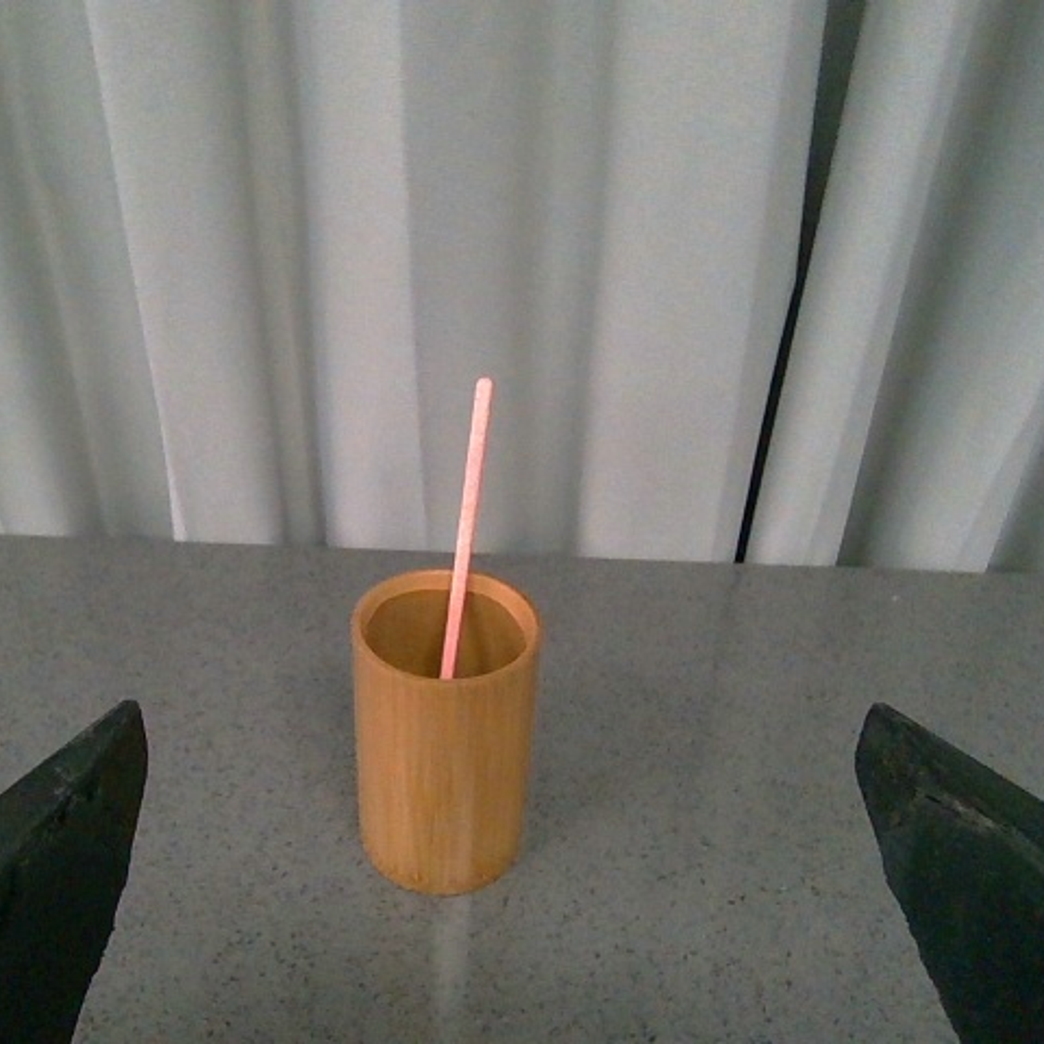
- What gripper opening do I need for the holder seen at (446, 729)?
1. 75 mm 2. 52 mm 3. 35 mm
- 1
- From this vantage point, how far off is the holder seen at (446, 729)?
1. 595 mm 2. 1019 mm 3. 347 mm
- 3
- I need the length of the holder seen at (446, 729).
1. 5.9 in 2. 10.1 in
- 1
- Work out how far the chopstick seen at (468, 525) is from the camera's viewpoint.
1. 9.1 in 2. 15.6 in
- 2
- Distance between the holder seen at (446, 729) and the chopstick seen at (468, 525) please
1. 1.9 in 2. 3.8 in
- 2
